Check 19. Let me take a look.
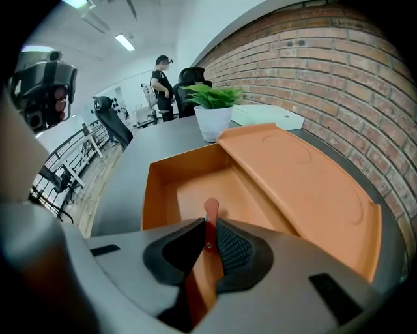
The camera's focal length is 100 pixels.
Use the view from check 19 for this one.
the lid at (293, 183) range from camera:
0.09 metres
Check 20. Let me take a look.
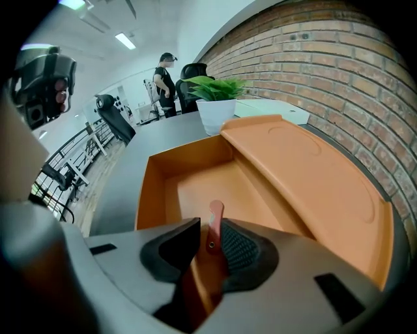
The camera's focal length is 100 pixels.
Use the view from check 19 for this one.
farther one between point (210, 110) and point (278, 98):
point (278, 98)
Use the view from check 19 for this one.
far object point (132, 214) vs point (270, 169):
point (132, 214)
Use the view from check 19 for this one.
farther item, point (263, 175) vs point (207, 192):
point (207, 192)
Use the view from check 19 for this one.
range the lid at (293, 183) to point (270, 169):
0.03 metres
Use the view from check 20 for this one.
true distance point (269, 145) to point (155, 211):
0.16 metres
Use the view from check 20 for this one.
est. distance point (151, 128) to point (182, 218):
0.50 metres
